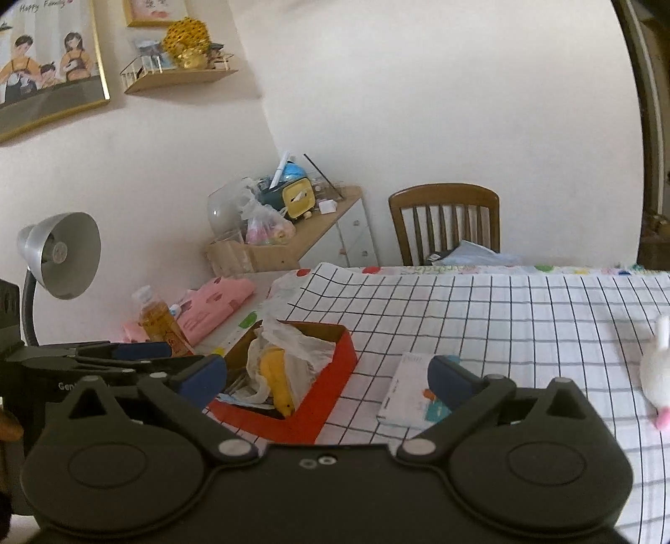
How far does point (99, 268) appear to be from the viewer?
66.2cm

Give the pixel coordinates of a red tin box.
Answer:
[331,377]

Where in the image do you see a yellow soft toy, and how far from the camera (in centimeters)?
(277, 377), 40.7 centimeters

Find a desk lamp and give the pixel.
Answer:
(59,255)

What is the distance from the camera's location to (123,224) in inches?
28.42

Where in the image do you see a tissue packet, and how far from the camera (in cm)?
[413,396], 36.1 cm

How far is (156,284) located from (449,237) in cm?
109.1

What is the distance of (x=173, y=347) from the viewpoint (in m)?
0.54

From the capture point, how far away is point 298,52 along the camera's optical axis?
1.05 metres

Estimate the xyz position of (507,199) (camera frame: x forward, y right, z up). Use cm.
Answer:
(106.3, 70.7, 34.1)

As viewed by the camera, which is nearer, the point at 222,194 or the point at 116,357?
the point at 116,357

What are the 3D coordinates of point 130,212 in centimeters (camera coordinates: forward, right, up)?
(74.1, -56.7, 20.9)

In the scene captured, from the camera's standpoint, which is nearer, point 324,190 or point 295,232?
point 295,232

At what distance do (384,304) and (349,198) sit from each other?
0.78 meters

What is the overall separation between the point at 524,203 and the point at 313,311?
980 mm

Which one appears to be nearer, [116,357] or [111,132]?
[116,357]

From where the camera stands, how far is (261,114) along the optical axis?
1.25m

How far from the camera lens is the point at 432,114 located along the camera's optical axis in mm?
1013

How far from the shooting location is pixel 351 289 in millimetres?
664

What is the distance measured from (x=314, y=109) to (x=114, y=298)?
1055 millimetres

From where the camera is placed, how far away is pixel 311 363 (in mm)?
387
